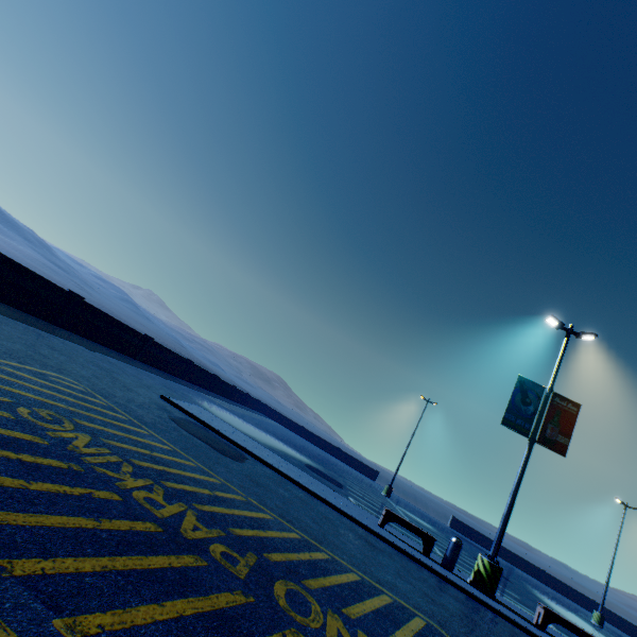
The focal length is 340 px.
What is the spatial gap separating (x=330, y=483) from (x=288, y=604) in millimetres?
13486

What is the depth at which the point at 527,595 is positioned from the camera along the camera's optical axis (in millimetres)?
18689

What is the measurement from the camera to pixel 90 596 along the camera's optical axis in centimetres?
226

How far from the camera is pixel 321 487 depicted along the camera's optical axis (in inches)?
477

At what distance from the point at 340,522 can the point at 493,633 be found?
379 cm

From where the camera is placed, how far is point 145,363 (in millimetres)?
20667

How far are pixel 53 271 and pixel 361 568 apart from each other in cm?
4165

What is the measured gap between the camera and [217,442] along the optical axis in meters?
9.90

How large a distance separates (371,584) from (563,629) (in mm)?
14758

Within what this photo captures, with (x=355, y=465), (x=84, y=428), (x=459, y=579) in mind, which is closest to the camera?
(x=84, y=428)

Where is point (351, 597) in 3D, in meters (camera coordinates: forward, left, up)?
(4.74, -0.46, -3.90)

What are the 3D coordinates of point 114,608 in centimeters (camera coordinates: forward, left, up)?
(227, 138, -196)

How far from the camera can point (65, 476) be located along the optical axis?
349 cm

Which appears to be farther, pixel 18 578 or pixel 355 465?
pixel 355 465

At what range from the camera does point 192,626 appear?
2522 millimetres

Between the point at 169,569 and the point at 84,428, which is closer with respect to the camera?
the point at 169,569

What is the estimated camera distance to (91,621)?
2086mm

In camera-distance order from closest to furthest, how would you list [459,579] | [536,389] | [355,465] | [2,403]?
[2,403]
[459,579]
[536,389]
[355,465]

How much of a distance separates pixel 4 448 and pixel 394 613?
18.2 ft

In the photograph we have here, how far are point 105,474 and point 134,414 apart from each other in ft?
12.4

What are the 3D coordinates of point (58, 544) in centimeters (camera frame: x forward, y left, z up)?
(254, 196, -171)

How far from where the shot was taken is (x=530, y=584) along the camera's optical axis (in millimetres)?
28462

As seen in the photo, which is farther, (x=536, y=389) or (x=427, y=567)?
(x=536, y=389)
